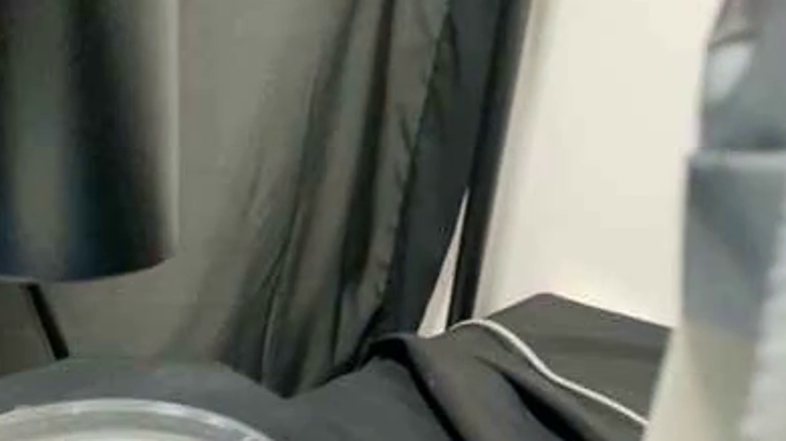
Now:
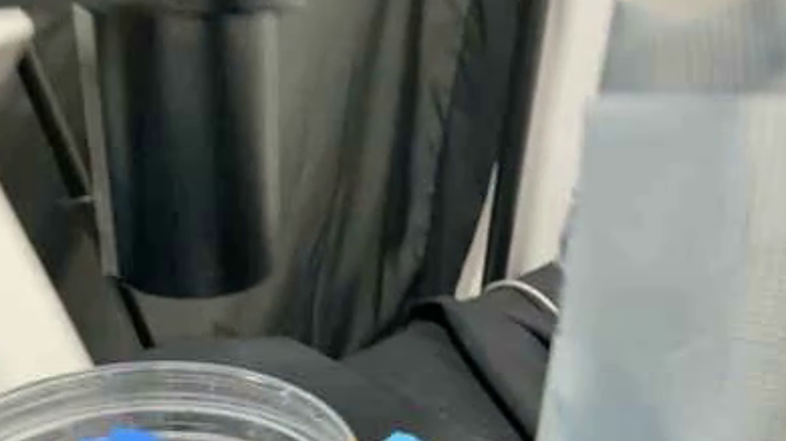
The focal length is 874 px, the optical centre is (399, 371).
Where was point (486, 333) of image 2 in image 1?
[453, 372]
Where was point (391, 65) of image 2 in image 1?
[357, 87]
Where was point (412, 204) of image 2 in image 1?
[374, 237]
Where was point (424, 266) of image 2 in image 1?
[385, 302]
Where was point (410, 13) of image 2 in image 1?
[378, 33]
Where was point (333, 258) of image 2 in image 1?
[287, 290]
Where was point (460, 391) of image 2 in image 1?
[422, 437]
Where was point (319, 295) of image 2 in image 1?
[270, 329]
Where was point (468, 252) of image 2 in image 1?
[432, 290]
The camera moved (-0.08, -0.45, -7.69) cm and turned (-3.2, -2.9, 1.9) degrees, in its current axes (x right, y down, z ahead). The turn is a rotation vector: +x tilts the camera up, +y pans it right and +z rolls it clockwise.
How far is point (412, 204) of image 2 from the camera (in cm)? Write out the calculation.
In image 1: (374, 237)
Lens distortion: small
With the camera's turn undone = (374, 237) rotated by (3.2, 2.9, -1.9) degrees = (413, 187)
Disparity in y = 187 − 204 = -17 px
Pixels from centre = 187 − 371 = -184 px
Depth = (focal length × move down − pixels from centre × move ahead) ÷ disparity = (874 × (-0.45) − (-184) × (-7.69)) ÷ (-17) = (-393.3 − 1414.96) ÷ (-17) = -1808.26 ÷ (-17) = 106.4 cm
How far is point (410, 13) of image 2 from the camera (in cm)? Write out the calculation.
In image 1: (378, 33)
Lens distortion: small
With the camera's turn undone = (378, 33) rotated by (3.2, 2.9, -1.9) degrees = (410, -24)
Disparity in y = -24 − 13 = -37 px
Pixels from centre = -24 − 371 = -395 px
Depth = (focal length × move down − pixels from centre × move ahead) ÷ disparity = (874 × (-0.45) − (-395) × (-7.69)) ÷ (-37) = (-393.3 − 3037.55) ÷ (-37) = -3430.85 ÷ (-37) = 92.7 cm
